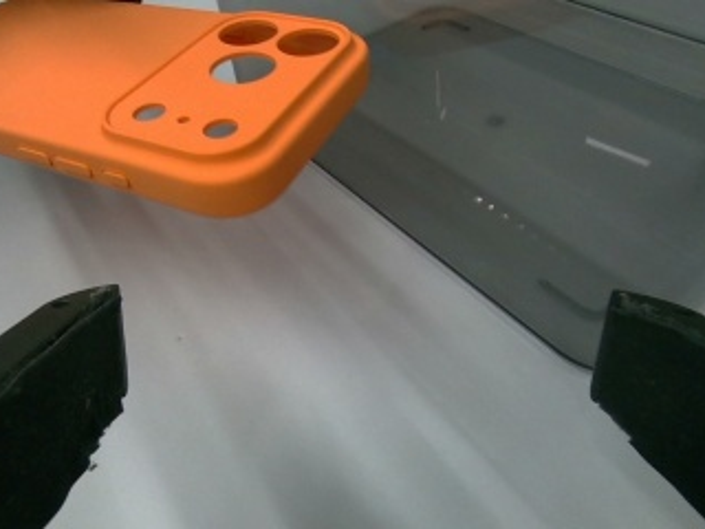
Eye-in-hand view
Q: Report the depth value at the spot at pixel 483,188. Use a full sentence.
A: The spot at pixel 483,188 lies at roughly 20.2 cm from the camera.
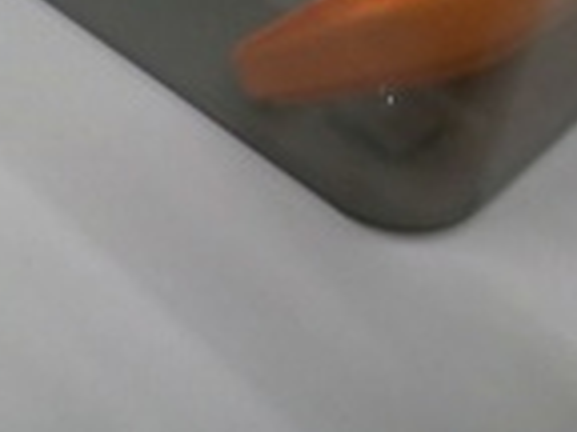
Q: Report the depth value at the spot at pixel 570,98. Use a full sentence.
A: The spot at pixel 570,98 lies at roughly 19.1 cm from the camera.
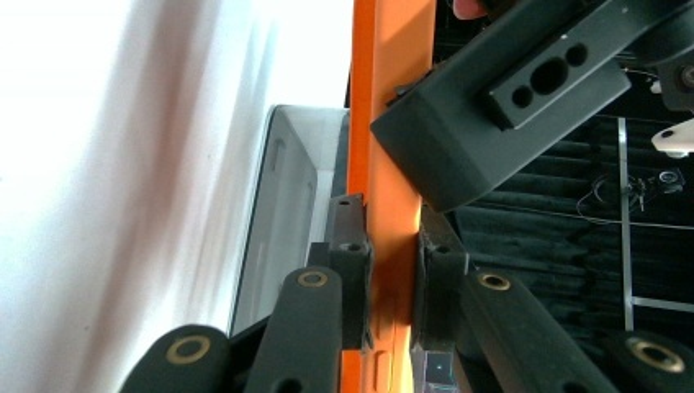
Q: Report the depth value at the spot at pixel 293,33. Use a full sentence.
A: The spot at pixel 293,33 lies at roughly 23.8 cm from the camera.
